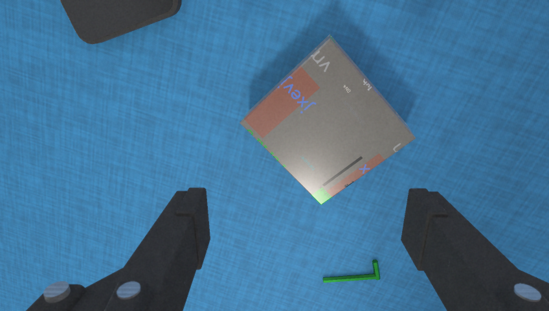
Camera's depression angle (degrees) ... 65 deg
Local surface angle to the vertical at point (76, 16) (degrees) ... 90 deg
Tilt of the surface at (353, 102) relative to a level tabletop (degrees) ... 0 deg
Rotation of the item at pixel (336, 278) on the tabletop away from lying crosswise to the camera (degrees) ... 14 deg
